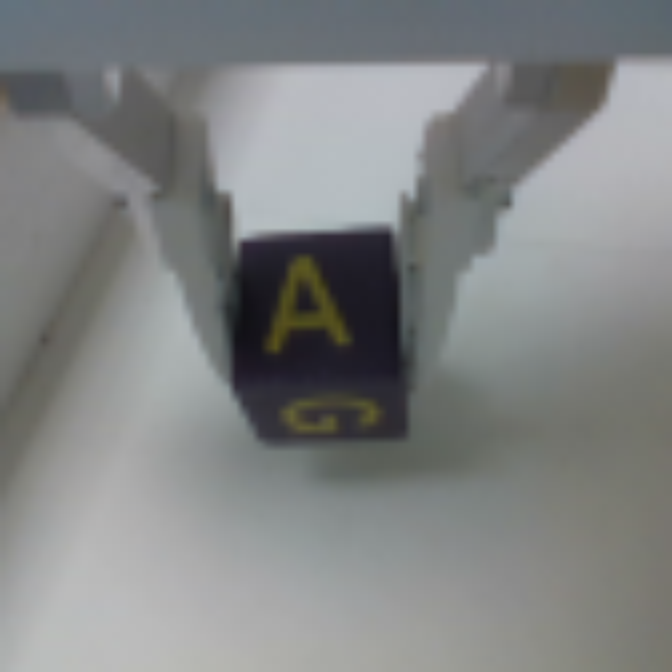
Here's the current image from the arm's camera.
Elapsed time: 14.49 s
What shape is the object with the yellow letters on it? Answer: It is shaped like a cube.
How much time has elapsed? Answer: The elapsed time is 14.49 s.
Compare the depth of pixel (180, 100) and the purple block at (332, 340). Which is farther? Answer: pixel (180, 100)
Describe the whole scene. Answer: Two grey gripper fingers reach in from the top of the view and hold a dark block marked with yellow letters. Beneath it is a plain, whitish surface with a soft shadow, and a raised pale edge runs along the left side. The picture is rather blurry.
If I'm looking through this camera, how far away is pixel (76, 636)? Answer: approx. 209 mm
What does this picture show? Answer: A gripper is holding a dark purple block with yellow letters on it, above a pale surface.
